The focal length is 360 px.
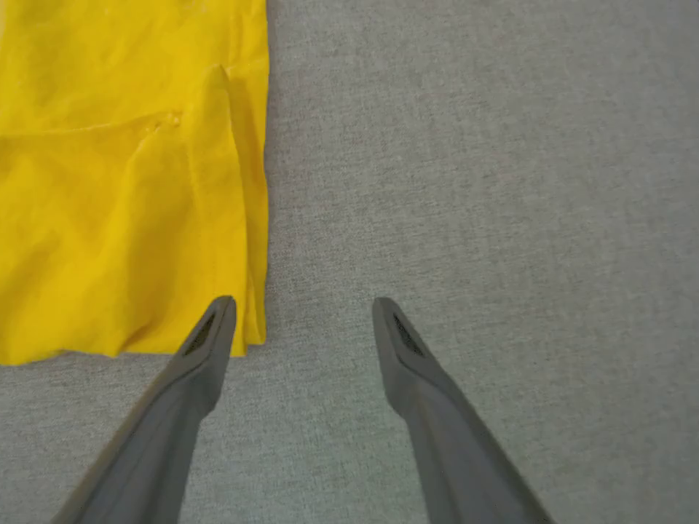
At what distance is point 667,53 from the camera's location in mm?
181

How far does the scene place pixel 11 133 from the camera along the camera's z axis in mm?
126

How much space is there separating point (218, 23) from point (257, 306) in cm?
12.6

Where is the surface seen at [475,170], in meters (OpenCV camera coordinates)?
(0.050, -0.037, 0.151)

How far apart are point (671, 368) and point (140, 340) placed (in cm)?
20.0

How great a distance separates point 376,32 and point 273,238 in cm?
10.5

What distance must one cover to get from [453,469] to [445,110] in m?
0.136

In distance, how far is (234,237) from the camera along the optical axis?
0.419 ft

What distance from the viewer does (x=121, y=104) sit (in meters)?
0.140

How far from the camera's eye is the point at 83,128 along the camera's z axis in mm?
131

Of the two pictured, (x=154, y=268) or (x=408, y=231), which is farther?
(x=408, y=231)

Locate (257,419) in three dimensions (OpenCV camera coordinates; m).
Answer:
(-0.034, 0.058, 0.129)

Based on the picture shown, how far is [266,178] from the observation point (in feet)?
0.465

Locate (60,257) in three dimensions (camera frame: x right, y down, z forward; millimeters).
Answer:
(-109, -1, 121)

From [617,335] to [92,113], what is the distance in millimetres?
229

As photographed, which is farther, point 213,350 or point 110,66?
point 110,66

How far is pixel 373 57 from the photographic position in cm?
15.7

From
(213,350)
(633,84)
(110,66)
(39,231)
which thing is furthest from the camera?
(633,84)

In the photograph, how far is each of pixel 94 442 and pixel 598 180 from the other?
0.736 feet

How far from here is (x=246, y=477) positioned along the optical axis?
12.6 cm

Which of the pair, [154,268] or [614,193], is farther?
[614,193]

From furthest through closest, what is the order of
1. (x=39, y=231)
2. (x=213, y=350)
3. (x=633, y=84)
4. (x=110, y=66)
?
(x=633, y=84) → (x=110, y=66) → (x=39, y=231) → (x=213, y=350)

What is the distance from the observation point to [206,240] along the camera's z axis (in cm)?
12.8
